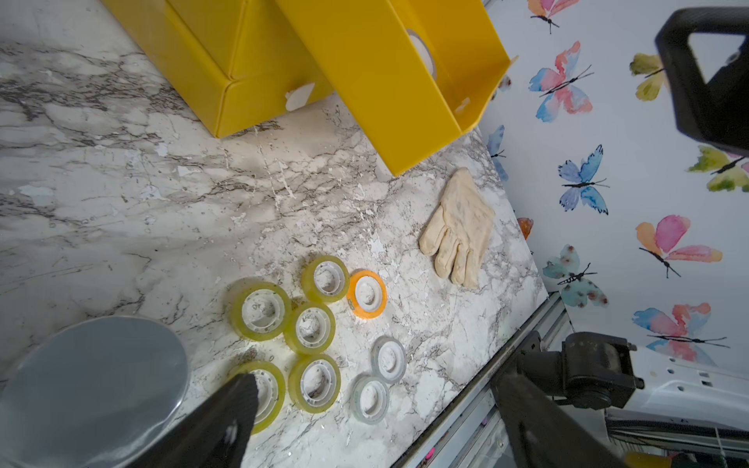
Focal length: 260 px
the roll near (310, 328) lateral displacement:
0.07 m to the left
the roll near (310, 328) depth from viewpoint:
0.26 m
